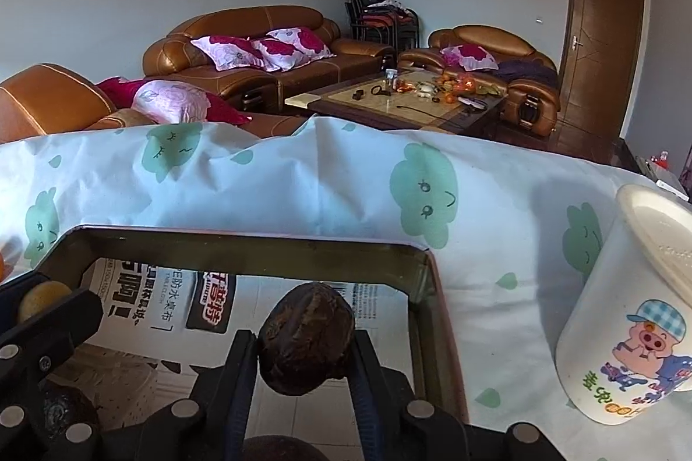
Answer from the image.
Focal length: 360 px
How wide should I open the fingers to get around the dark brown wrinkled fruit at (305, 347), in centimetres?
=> About 3 cm
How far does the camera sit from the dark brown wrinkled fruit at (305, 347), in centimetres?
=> About 10 cm
